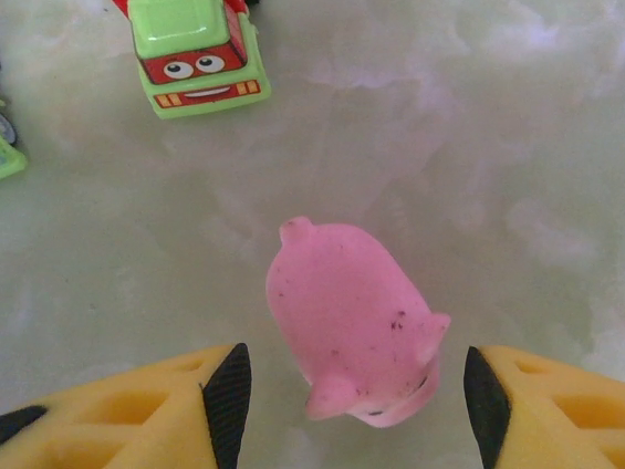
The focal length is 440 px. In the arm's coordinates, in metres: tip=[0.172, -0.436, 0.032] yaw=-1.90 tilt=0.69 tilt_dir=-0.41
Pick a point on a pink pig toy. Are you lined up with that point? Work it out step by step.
Pink pig toy: at (352, 325)
Going straight down, the gripper lands at: (359, 339)
Offset right in the picture: about -0.003 m
Offset up in the picture: about 0.004 m
Picture right, in the arm's axes = (cos(yaw), sin(yaw)) = (cos(-1.90), sin(-1.90)) = (-0.323, -0.946)
Picture up, in the arm's axes = (-sin(yaw), cos(yaw)) = (0.946, -0.323)
Move = offset right * picture right + offset up * picture up = -0.003 * (-0.323, -0.946) + 0.004 * (0.946, -0.323) = (0.005, 0.002) m
New position = tip + move = (0.172, -0.436) + (0.005, 0.002) = (0.177, -0.434) m
Distance to move = sqrt(0.005^2 + 0.002^2) = 0.005 m
Lined up (within 0.02 m)? 0.005 < 0.02, so yes
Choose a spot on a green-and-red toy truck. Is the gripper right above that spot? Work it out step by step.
Green-and-red toy truck: at (194, 38)
Going straight down, the gripper lands at: (359, 339)
Offset right in the picture: about -0.037 m
Offset up in the picture: about 0.062 m
Picture right, in the arm's axes = (cos(yaw), sin(yaw)) = (cos(-1.90), sin(-1.90)) = (-0.323, -0.946)
Picture up, in the arm's axes = (-sin(yaw), cos(yaw)) = (0.946, -0.323)
Move = offset right * picture right + offset up * picture up = -0.037 * (-0.323, -0.946) + 0.062 * (0.946, -0.323) = (0.071, 0.015) m
New position = tip + move = (0.172, -0.436) + (0.071, 0.015) = (0.243, -0.421) m
Distance to move = sqrt(0.071^2 + 0.015^2) = 0.073 m
Lined up (within 0.02 m)? 0.073 >= 0.02, so no
